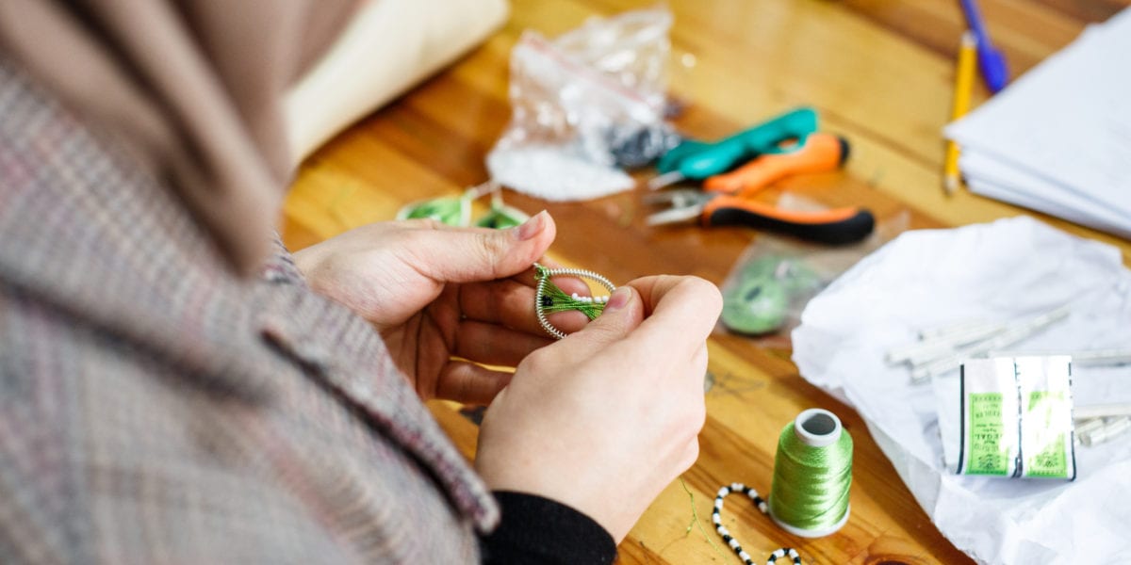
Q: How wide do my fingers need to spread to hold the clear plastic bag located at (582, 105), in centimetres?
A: Probably around 10 centimetres.
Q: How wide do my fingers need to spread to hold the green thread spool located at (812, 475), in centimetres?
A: Somewhere near 3 centimetres.
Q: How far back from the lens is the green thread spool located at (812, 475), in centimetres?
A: The depth is 63 centimetres.
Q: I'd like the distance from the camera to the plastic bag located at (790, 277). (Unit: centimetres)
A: Around 77 centimetres.
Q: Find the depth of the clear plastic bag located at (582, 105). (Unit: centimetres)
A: It's 88 centimetres away.
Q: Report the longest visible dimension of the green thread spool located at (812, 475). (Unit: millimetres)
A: I'd put the green thread spool located at (812, 475) at 53 millimetres.
